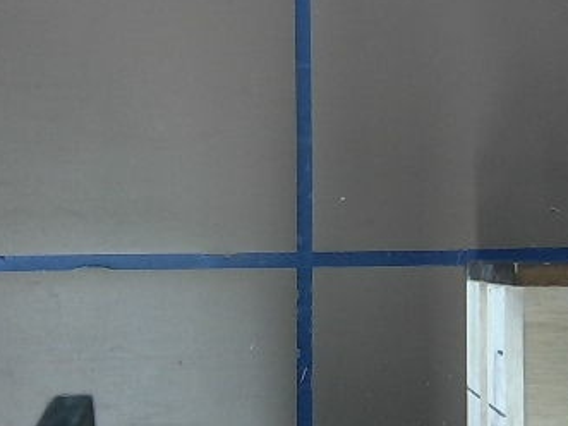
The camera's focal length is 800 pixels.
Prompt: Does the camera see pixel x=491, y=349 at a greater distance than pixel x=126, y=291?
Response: Nope

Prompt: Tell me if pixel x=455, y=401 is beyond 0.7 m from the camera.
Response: Nope

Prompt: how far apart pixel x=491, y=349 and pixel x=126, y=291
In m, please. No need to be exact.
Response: 0.24 m

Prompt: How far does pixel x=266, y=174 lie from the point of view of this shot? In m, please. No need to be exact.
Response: 0.50 m

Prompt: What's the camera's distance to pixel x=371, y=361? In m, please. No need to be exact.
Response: 0.51 m

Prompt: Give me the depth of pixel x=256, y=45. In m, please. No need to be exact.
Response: 0.49 m

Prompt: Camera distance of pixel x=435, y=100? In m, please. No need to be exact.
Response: 0.50 m

